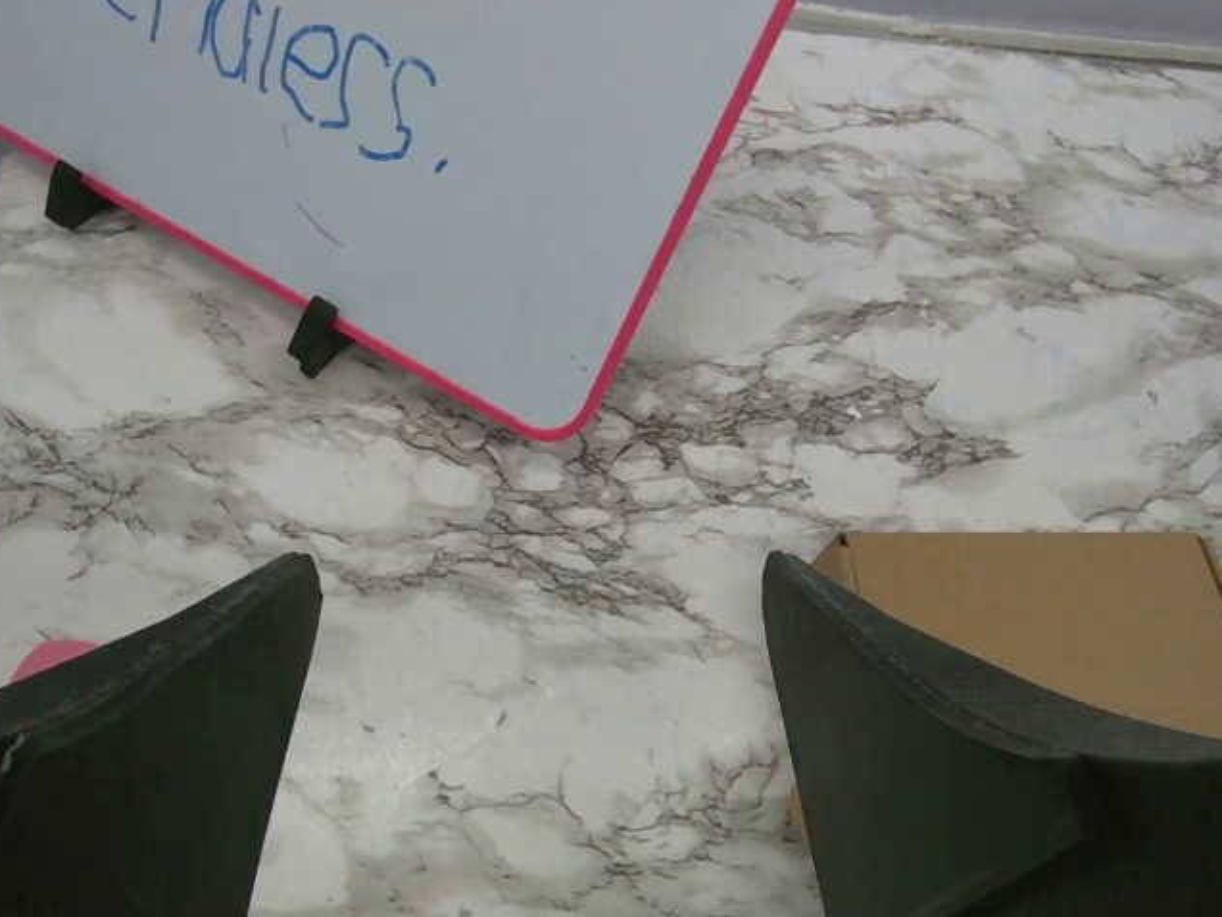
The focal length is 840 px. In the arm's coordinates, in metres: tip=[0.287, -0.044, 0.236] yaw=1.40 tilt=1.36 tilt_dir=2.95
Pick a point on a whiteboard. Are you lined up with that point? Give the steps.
Whiteboard: at (431, 156)
Going straight down, the gripper lands at: (496, 760)
Error right in the image ≈ -0.041 m
Error up in the image ≈ 0.230 m
Image right, in the arm's axes = (cos(yaw), sin(yaw)) = (cos(1.40), sin(1.40)) = (0.170, 0.985)
Image up, in the arm's axes = (-sin(yaw), cos(yaw)) = (-0.985, 0.170)
Move = error right × image right + error up × image up = -0.041 × (0.170, 0.985) + 0.230 × (-0.985, 0.170) = (-0.234, -0.001) m
Goal = tip + move = (0.287, -0.044) + (-0.234, -0.001) = (0.053, -0.045) m
Length of the move = √((-0.234)² + (-0.001)²) = 0.234 m
Lined up (within 0.02 m)? 0.234 ≥ 0.02, so no
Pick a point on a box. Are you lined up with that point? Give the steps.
Box: at (1099, 610)
Going straight down, the gripper lands at: (496, 760)
Error right in the image ≈ 0.249 m
Error up in the image ≈ 0.054 m
Image right, in the arm's axes = (cos(yaw), sin(yaw)) = (cos(1.40), sin(1.40)) = (0.170, 0.985)
Image up, in the arm's axes = (-sin(yaw), cos(yaw)) = (-0.985, 0.170)
Move = error right × image right + error up × image up = 0.249 × (0.170, 0.985) + 0.054 × (-0.985, 0.170) = (-0.011, 0.254) m
Goal = tip + move = (0.287, -0.044) + (-0.011, 0.254) = (0.276, 0.210) m
Length of the move = √((-0.011)² + 0.254²) = 0.254 m
Lined up (within 0.02 m)? 0.254 ≥ 0.02, so no
